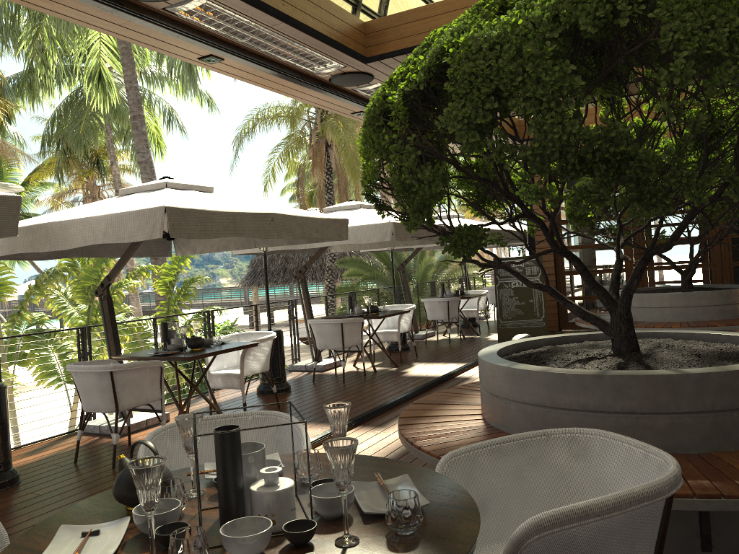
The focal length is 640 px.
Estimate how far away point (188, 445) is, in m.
1.803
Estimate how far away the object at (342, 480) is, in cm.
145.2
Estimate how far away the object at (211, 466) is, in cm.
202.1
